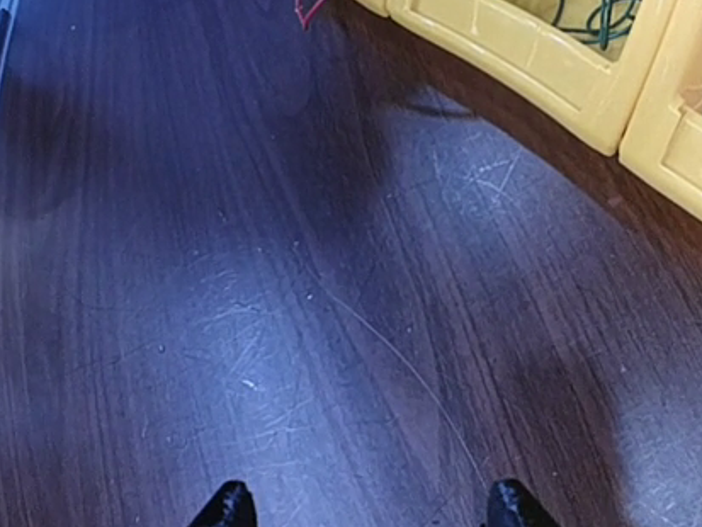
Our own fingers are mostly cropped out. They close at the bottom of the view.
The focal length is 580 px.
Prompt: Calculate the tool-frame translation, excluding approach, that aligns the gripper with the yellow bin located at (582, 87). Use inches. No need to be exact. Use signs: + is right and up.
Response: [3, 2]

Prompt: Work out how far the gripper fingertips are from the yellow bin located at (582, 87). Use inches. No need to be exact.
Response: 6

